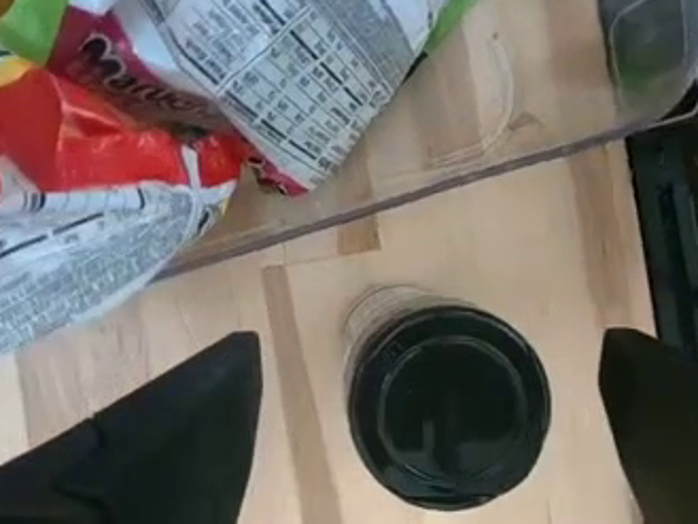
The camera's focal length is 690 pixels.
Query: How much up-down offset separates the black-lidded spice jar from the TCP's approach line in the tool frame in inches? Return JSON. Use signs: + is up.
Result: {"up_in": -1.1}
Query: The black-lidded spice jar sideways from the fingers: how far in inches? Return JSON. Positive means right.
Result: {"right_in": 0.2}
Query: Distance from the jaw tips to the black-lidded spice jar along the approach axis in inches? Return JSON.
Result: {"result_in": 1.2}
